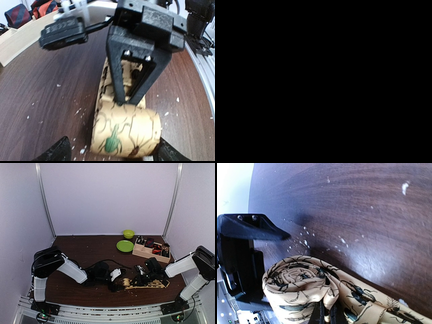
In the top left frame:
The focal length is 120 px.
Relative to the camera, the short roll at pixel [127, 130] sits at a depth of 0.078 meters.
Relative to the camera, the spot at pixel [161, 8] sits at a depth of 0.071 meters.
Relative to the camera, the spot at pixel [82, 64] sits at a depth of 0.193 meters.
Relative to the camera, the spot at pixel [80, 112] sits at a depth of 0.138 meters.
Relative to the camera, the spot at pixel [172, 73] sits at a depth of 0.179 meters.
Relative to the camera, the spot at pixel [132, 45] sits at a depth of 0.098 meters.
